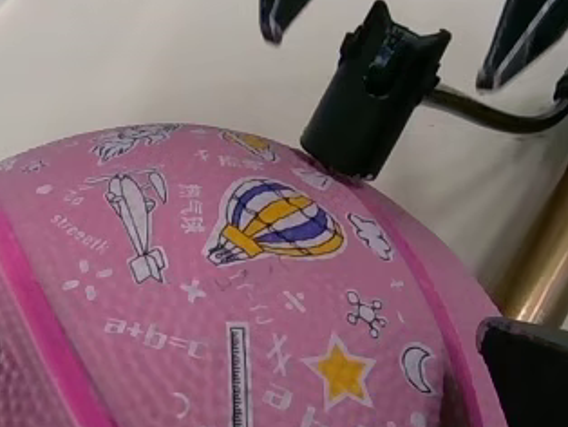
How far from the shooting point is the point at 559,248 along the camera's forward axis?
0.276 meters

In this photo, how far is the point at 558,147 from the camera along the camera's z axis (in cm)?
33.9

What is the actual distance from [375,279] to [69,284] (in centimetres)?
4.7

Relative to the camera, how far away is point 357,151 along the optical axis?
0.132m

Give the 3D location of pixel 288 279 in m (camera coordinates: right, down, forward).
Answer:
(0.001, 0.010, 0.108)

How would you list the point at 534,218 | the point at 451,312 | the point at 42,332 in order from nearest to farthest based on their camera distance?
the point at 42,332 < the point at 451,312 < the point at 534,218

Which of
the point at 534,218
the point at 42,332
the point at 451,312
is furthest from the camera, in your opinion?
the point at 534,218

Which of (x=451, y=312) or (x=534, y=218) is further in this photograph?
(x=534, y=218)

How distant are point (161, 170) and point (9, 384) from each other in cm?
4.7

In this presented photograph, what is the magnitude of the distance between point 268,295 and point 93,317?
26 mm

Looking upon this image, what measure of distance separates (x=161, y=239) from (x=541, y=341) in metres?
0.055

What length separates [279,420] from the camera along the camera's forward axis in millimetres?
93

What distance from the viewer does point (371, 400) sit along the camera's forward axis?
0.326ft

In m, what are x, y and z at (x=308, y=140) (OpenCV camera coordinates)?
(0.004, -0.013, 0.137)

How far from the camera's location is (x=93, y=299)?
99 millimetres

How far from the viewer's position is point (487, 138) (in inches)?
13.85

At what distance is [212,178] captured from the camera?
124 millimetres

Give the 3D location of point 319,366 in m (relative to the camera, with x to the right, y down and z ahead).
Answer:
(0.005, 0.021, 0.099)

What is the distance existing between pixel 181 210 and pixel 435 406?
0.159 feet

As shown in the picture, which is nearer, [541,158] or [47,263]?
[47,263]

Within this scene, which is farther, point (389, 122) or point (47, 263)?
point (389, 122)

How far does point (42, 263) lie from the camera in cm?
10.3

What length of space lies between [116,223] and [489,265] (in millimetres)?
220
